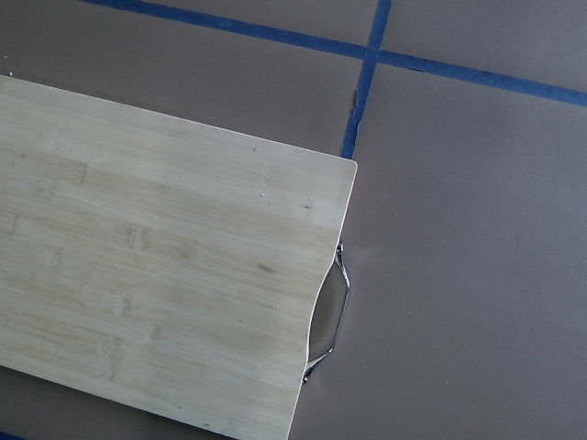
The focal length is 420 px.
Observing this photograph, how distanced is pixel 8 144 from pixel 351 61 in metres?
0.298

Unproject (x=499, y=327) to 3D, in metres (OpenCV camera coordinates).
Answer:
(0.165, 0.088, 0.341)

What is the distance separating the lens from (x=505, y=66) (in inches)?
13.13

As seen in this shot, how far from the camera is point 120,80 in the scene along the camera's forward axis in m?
0.362

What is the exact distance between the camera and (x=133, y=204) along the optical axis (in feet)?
1.160

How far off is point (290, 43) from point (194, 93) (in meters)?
0.089

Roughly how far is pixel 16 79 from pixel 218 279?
0.246 m

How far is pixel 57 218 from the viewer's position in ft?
1.180

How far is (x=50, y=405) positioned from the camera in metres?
0.375

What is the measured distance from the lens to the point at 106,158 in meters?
0.355

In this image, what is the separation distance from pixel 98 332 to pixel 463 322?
0.998 feet

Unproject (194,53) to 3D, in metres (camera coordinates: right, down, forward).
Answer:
(-0.084, -0.139, 0.356)

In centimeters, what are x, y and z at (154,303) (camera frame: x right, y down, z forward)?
(-11.7, 7.1, 35.5)

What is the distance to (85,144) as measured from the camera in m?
0.356

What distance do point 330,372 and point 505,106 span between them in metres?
0.257

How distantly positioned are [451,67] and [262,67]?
5.99 inches

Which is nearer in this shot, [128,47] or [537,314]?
[537,314]

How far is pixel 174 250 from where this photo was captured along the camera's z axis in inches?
13.84

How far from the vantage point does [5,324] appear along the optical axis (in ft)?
1.209
